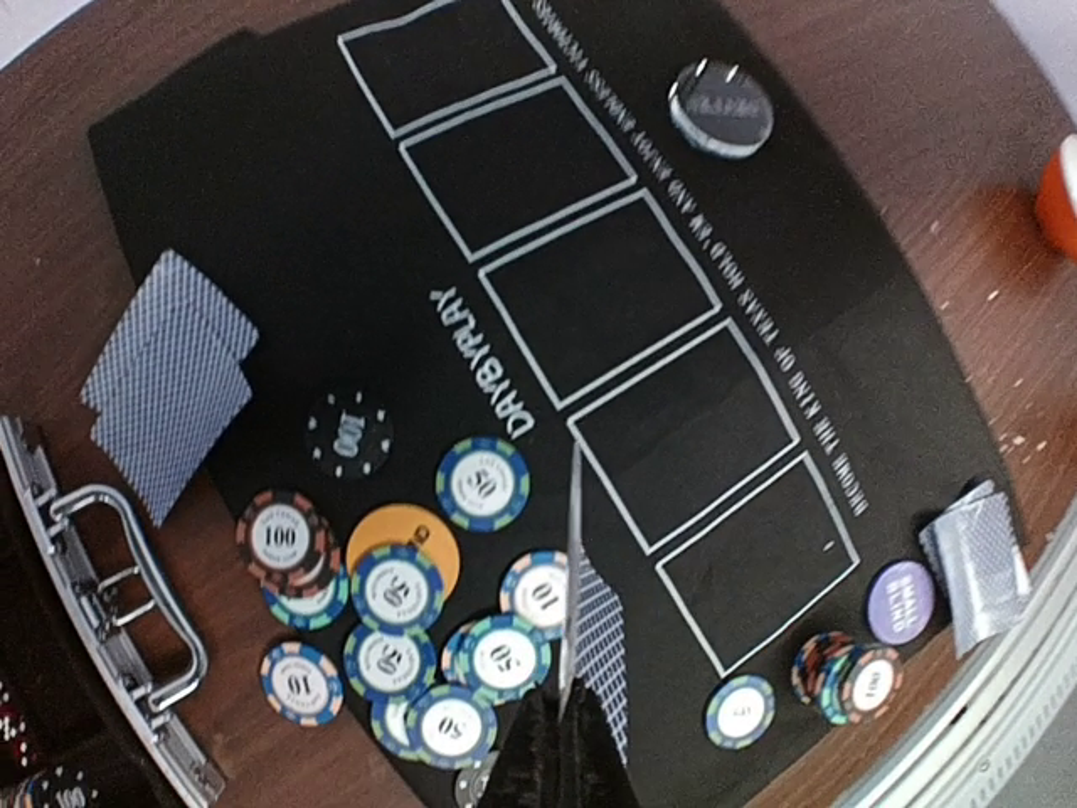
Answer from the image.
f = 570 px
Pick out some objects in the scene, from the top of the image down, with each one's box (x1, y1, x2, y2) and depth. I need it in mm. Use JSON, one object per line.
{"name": "black poker mat", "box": [91, 0, 1006, 806], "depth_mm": 264}
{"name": "black poker chip", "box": [668, 59, 774, 160], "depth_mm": 271}
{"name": "black poker chip", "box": [305, 385, 394, 480], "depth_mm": 226}
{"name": "blue poker chip", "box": [436, 438, 530, 532], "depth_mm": 237}
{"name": "plastic-wrapped card deck", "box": [931, 492, 1030, 656], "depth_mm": 253}
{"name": "orange poker chip", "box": [347, 503, 461, 598], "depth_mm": 230}
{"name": "blue poker chip", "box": [350, 544, 444, 633], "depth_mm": 223}
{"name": "blue poker chip", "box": [500, 550, 569, 641], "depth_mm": 237}
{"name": "blue poker chip", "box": [263, 567, 350, 631], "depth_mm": 217}
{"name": "blue poker chip", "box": [454, 614, 552, 705], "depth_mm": 228}
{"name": "blue poker chip", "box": [439, 621, 475, 685], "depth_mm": 227}
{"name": "blue poker chip", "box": [343, 623, 438, 702], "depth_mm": 217}
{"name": "blue poker chip", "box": [259, 641, 343, 727], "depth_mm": 213}
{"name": "blue poker chip", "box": [816, 646, 860, 726], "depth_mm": 230}
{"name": "blue poker chip", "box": [705, 675, 776, 751], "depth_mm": 247}
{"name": "blue poker chip", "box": [407, 685, 498, 771], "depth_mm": 218}
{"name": "blue poker chip", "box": [370, 700, 419, 761], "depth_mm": 213}

